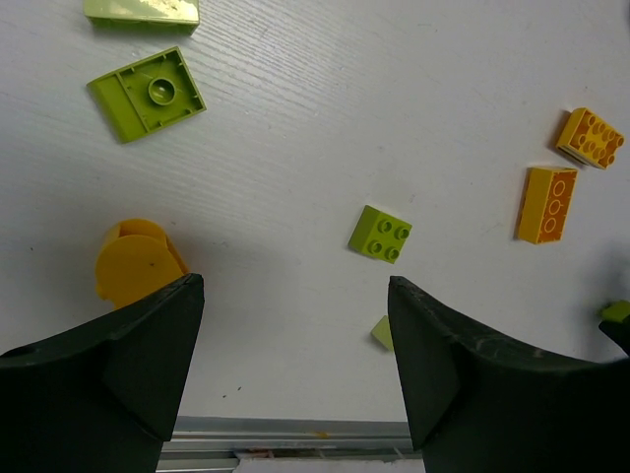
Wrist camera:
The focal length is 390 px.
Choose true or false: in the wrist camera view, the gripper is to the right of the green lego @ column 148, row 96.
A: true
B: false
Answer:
A
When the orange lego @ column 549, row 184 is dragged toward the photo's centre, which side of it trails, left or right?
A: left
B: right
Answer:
B
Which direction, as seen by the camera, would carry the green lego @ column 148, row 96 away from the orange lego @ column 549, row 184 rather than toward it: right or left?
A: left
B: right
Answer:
A
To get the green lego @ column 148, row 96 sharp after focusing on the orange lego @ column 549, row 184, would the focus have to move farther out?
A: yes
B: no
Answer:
B
